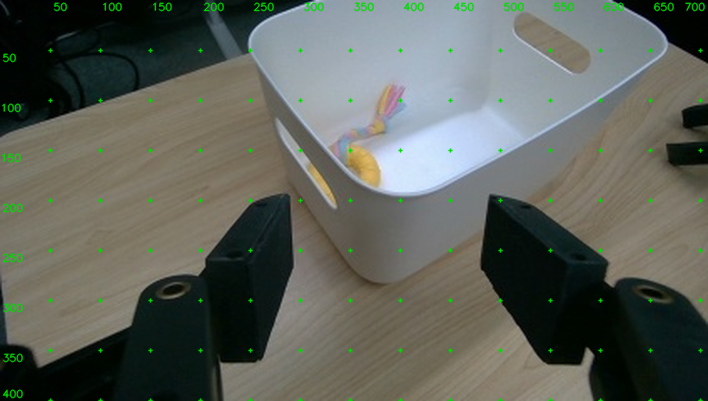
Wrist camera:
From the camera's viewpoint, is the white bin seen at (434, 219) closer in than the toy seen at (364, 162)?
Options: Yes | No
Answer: Yes
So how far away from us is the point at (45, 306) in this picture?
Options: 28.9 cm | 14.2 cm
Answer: 28.9 cm
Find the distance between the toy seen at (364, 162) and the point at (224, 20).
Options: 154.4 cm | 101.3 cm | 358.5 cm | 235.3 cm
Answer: 154.4 cm
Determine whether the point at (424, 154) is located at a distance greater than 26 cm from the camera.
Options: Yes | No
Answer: Yes
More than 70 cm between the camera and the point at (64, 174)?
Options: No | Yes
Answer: No
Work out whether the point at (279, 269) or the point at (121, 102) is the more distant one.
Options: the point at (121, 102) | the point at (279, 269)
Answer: the point at (121, 102)
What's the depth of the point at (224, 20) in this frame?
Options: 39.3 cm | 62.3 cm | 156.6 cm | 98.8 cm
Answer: 156.6 cm
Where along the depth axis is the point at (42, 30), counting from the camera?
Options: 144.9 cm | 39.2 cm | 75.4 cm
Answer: 144.9 cm
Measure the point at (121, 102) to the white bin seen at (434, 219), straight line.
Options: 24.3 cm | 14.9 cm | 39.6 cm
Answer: 39.6 cm
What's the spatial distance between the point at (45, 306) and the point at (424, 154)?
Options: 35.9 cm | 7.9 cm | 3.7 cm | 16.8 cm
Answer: 35.9 cm
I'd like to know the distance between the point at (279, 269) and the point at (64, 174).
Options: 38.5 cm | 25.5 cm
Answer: 38.5 cm
